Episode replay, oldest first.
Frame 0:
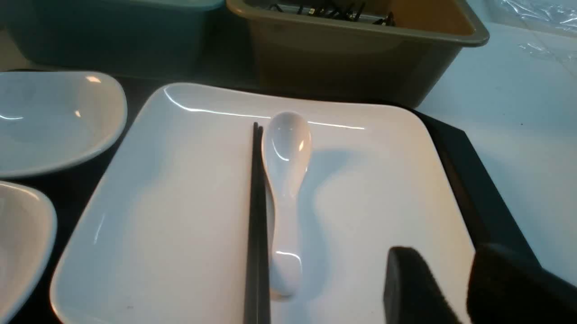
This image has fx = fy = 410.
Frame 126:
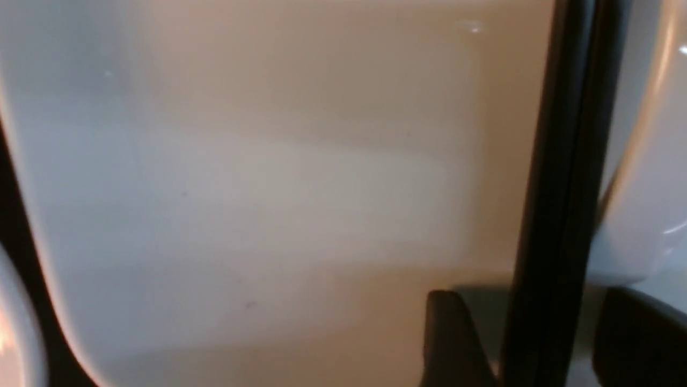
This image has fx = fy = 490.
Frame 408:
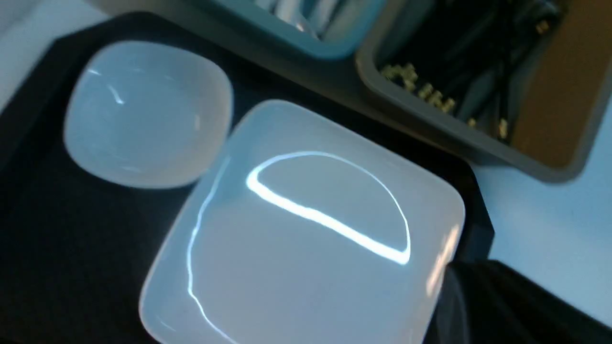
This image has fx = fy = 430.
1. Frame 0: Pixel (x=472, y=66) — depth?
approximately 497 mm
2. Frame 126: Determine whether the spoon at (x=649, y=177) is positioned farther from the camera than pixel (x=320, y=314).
no
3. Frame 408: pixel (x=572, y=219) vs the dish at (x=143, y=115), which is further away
pixel (x=572, y=219)
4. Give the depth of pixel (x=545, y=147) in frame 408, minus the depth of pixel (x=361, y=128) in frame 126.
307 mm
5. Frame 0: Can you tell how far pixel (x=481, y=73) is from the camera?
approximately 484 mm
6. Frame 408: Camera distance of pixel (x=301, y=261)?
approximately 389 mm
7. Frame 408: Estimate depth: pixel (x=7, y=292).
approximately 335 mm
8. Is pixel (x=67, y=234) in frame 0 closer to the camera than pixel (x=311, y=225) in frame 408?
yes
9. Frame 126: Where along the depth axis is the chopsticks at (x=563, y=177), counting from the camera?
approximately 99 mm
